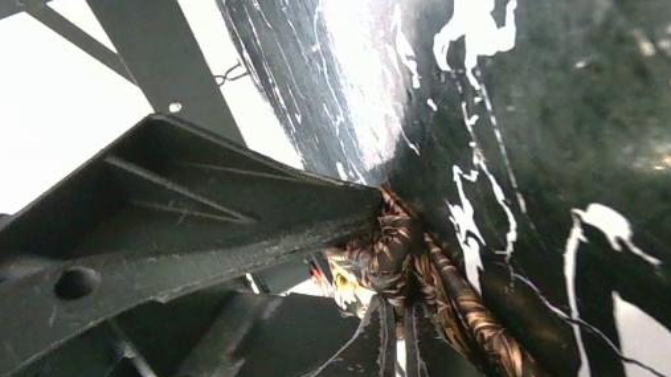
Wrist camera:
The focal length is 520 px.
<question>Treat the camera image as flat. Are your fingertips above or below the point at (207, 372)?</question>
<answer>In the camera image, the fingertips are above the point at (207, 372).</answer>
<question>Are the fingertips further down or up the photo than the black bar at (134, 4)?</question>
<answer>In the photo, the fingertips appear further down.</answer>
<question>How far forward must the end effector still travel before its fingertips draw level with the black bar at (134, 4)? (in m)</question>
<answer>Estimated 0.245 metres.</answer>
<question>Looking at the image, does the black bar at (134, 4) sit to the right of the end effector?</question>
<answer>no</answer>
